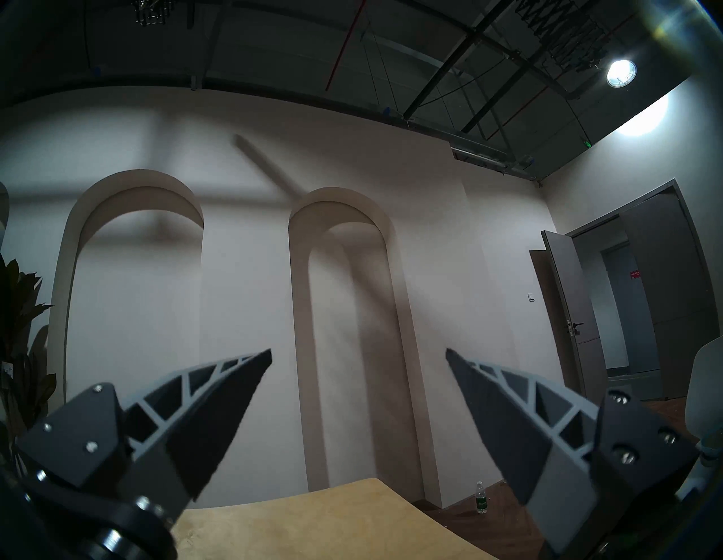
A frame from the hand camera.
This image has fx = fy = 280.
(1) From this vantage point, how far off is point (275, 51) in m?
Solution: Approximately 3.17m
(2) how far is point (333, 213) from point (267, 140) in real life
(Unit: m)
Solution: Approximately 0.71m
(3) What's the range from the camera to point (267, 140) in m?
Solution: Approximately 1.87m
(4) When you look at this photo, can you tell me which of the two, point (88, 226) or point (530, 323), is positioned farther away from the camera that took it?
Solution: Point (530, 323)
(5) I'd like the distance from the camera to point (333, 213). (Unit: m)
Solution: Approximately 2.11m
(6) Estimate depth: point (241, 351). (Unit: m)
Solution: Approximately 1.39m
(7) what depth is point (482, 340) at
(Unit: m)
Solution: Approximately 2.05m
